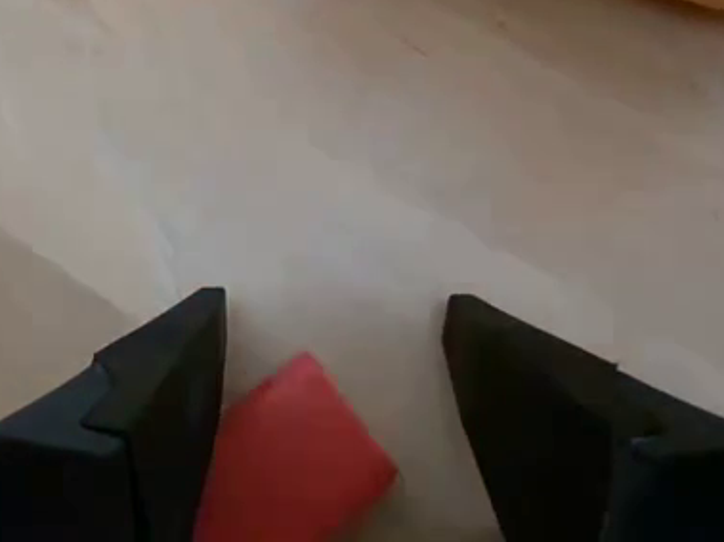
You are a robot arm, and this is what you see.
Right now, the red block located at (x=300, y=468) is 2.7 centimeters from the gripper tips.
